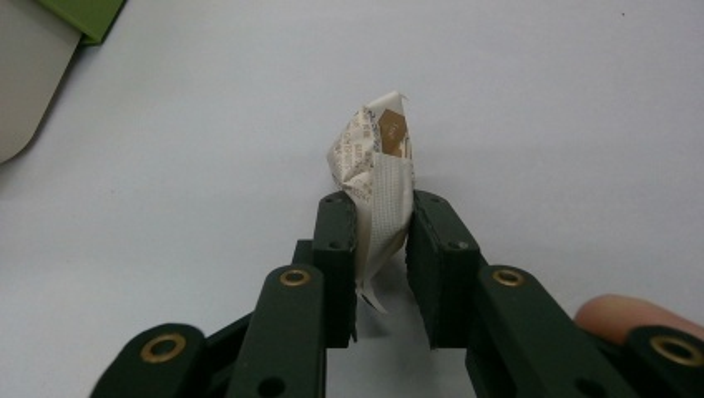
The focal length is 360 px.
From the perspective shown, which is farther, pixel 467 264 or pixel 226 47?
pixel 226 47

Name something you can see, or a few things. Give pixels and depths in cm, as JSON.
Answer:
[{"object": "packet", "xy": [377, 178], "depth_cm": 9.1}]

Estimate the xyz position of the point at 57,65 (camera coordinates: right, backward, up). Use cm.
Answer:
(-15.4, -18.7, 7.0)

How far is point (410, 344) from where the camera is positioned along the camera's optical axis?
106 mm

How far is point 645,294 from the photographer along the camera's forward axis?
0.106 meters

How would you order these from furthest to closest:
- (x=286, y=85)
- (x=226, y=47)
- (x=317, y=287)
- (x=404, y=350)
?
(x=226, y=47) → (x=286, y=85) → (x=404, y=350) → (x=317, y=287)

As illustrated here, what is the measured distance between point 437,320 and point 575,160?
0.095 metres

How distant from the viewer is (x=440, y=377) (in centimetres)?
10.0

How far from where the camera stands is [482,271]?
0.072 meters

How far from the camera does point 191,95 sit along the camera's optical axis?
0.176 metres

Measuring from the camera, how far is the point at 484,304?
0.066 meters

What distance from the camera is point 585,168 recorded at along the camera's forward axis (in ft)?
0.428

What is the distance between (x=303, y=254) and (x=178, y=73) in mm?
152

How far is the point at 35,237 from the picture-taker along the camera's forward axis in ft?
0.463

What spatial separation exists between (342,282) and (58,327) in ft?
0.362

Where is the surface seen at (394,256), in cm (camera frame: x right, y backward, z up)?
(1.2, -10.1, -1.6)

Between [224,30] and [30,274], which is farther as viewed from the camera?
[224,30]

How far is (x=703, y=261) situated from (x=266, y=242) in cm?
13.9
